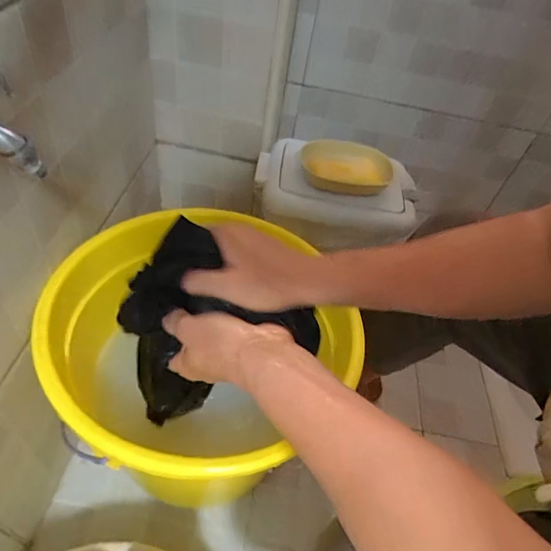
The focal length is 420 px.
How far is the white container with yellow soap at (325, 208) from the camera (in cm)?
69.2
